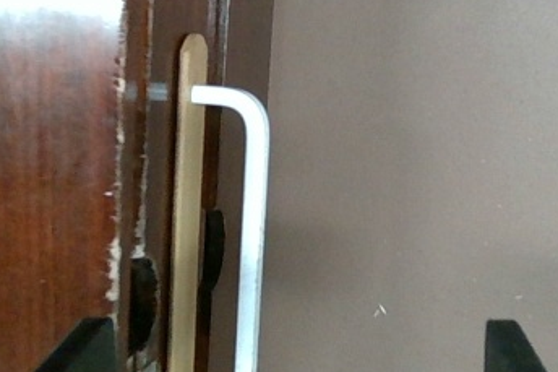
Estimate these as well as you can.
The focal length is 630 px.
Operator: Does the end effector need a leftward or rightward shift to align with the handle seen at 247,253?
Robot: left
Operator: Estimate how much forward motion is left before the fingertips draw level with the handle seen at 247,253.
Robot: 0.095m
